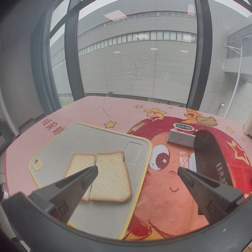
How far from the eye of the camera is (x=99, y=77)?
0.977m

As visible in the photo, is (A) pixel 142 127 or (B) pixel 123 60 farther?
(B) pixel 123 60

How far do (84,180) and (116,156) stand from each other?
7.9 cm

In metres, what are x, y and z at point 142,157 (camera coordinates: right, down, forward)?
(0.029, 0.060, 0.150)

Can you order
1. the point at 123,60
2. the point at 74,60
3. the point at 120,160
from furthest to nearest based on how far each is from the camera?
the point at 74,60
the point at 123,60
the point at 120,160

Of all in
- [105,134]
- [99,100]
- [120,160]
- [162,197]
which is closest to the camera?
[162,197]

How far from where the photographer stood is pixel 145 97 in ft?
2.796

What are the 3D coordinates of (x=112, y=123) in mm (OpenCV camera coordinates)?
(-42, -9, 264)

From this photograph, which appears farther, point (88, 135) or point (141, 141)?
point (88, 135)

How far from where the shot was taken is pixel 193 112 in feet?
0.963

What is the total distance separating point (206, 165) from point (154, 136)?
128 mm

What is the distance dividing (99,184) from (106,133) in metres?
0.131

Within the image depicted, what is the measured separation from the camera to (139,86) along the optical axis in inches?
32.04

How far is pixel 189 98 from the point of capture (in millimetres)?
599

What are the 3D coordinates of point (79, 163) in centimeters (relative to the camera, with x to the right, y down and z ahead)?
(-8.2, 6.4, 13.5)

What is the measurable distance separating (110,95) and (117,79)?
22.7cm

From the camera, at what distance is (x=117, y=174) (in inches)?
4.63

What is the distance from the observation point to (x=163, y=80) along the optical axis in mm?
668

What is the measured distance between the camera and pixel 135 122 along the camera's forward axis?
0.845 feet

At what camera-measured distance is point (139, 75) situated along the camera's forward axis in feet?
2.465

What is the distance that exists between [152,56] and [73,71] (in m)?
1.055

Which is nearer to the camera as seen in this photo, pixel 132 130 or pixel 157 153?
pixel 157 153

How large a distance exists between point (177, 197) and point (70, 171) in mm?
171
